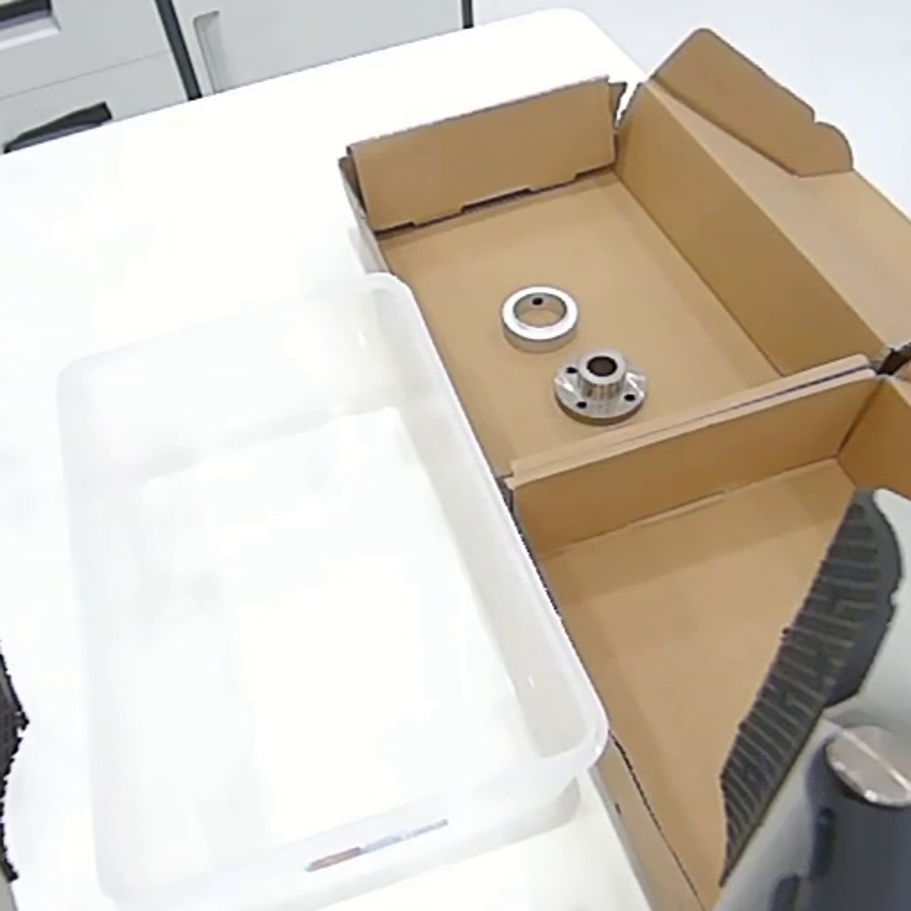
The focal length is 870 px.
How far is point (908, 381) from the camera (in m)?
0.457
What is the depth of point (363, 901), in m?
0.392
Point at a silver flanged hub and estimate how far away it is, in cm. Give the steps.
Position in the image: (601, 382)
Edges: (558, 401), (641, 373)
Apparent size = sqrt((641 - 558)**2 + (401 - 373)**2) = 88 px
Real size ~ 5.4 cm
Distance from the camera = focal length * real size / apparent size = 870 * 5.4 / 88 = 53.4 cm
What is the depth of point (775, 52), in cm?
197.4
